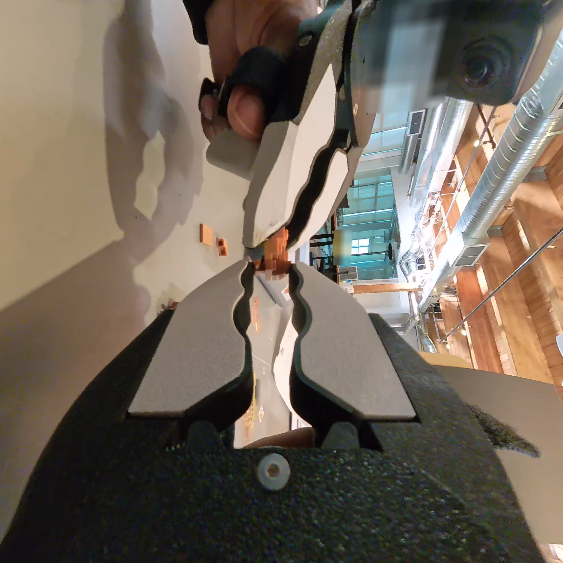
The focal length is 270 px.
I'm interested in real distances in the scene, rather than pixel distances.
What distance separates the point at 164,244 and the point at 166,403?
0.455 ft

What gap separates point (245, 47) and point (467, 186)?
18.970 ft

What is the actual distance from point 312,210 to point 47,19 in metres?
0.143

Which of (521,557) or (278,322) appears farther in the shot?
(278,322)

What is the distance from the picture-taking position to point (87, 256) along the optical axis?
12.5 cm

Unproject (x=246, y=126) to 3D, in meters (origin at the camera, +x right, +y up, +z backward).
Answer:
(-0.018, 0.074, -0.131)

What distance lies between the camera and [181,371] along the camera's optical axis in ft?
0.234

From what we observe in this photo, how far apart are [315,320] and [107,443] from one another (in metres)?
0.063

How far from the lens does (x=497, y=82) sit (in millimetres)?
142

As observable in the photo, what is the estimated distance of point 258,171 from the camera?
4.86 inches

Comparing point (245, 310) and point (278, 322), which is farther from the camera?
point (278, 322)

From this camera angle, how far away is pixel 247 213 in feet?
0.415

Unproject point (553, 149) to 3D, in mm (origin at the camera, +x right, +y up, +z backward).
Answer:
(3286, 1608, -3448)

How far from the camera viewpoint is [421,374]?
74 mm

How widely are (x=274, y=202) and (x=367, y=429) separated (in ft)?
0.315

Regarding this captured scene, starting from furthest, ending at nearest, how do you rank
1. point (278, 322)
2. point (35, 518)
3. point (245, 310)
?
point (278, 322), point (245, 310), point (35, 518)

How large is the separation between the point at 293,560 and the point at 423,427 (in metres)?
0.038

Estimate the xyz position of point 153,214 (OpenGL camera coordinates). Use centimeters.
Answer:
(-8.2, 4.2, -17.0)

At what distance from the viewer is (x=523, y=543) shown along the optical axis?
4.6cm

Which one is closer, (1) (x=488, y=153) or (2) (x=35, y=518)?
(2) (x=35, y=518)

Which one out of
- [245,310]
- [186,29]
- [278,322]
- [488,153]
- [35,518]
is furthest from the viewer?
[488,153]

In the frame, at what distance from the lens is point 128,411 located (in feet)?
0.201

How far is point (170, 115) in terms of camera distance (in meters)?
0.196
